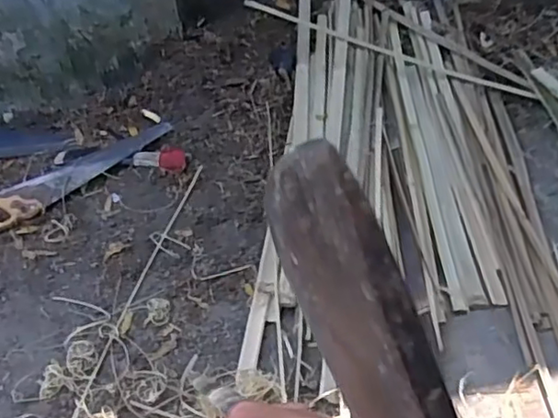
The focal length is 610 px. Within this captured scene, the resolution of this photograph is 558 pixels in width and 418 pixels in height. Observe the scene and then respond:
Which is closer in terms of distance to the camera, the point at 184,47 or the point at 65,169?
the point at 65,169

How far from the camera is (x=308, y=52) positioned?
67.97 inches

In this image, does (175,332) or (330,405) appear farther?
(175,332)

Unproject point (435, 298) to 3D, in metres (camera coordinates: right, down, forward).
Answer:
(0.290, 0.172, 1.198)

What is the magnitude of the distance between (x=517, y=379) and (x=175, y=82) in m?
1.075

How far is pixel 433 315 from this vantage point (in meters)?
1.173

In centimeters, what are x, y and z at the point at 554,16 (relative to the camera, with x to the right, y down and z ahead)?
(79.6, -55.5, 198.1)

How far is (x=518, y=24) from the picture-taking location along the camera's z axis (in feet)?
6.361

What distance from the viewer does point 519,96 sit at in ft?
5.658

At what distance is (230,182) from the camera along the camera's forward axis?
147.7 centimetres

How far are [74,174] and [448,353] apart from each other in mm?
930

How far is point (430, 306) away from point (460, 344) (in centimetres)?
8.5

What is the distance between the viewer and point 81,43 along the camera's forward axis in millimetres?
1586

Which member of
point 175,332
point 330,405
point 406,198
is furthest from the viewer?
point 406,198

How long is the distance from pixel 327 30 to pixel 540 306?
93.3cm

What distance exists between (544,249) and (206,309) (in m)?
0.704

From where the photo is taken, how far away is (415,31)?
1875 millimetres

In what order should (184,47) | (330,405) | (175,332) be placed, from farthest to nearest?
1. (184,47)
2. (175,332)
3. (330,405)

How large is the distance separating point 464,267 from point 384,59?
67.3 cm

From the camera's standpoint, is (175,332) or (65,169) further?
(65,169)

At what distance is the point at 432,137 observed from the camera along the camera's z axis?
1570 mm

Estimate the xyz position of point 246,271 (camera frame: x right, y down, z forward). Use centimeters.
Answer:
(-7.2, 13.4, 129.5)

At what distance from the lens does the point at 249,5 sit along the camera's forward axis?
1715 millimetres
